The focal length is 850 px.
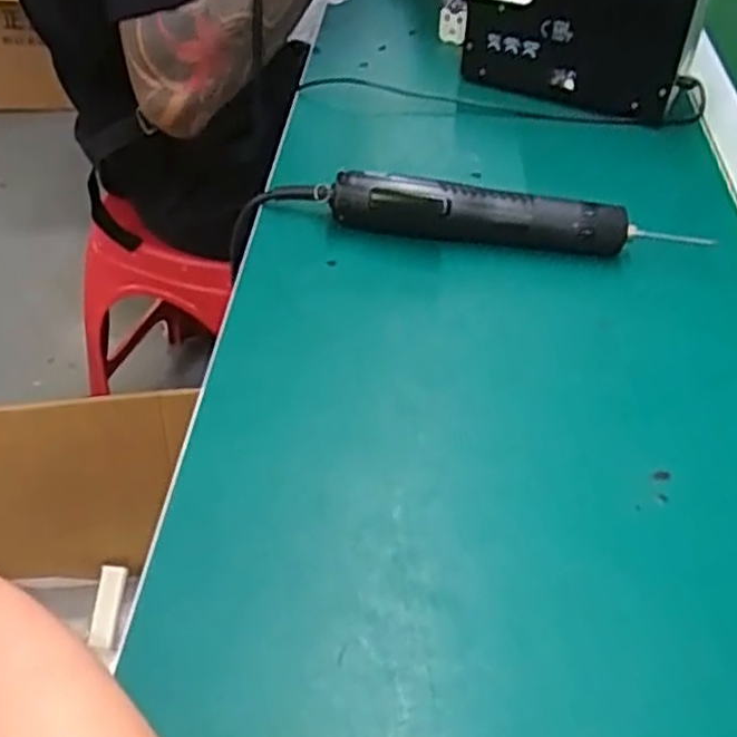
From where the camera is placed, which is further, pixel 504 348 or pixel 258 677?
pixel 504 348

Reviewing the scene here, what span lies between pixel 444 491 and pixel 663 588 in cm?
10.9

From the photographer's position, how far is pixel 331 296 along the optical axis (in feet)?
1.716

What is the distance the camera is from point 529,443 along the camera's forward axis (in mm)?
467

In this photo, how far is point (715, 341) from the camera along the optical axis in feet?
1.751

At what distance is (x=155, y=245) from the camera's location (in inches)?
39.94

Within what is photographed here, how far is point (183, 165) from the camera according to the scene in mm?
948

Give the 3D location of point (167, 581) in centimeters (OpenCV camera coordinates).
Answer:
(-9.2, 9.7, 39.0)

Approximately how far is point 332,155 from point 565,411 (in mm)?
297

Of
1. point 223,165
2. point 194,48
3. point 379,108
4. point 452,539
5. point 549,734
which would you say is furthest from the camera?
point 223,165

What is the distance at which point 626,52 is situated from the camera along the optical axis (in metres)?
0.706

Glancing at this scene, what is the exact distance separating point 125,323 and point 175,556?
3.366 feet

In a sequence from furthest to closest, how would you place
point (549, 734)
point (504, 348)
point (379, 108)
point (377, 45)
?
1. point (377, 45)
2. point (379, 108)
3. point (504, 348)
4. point (549, 734)

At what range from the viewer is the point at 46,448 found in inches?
36.34

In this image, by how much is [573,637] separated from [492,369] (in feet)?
0.545

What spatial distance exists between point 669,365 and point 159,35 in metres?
0.450

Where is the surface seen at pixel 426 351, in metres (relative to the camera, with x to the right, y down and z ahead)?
(0.034, -0.010, 0.506)

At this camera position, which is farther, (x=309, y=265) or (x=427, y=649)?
(x=309, y=265)

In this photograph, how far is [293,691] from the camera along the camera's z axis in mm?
362

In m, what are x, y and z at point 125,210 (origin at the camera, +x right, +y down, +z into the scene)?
(-0.301, -0.196, 1.026)

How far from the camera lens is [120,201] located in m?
1.032

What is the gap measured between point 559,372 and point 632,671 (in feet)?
0.594
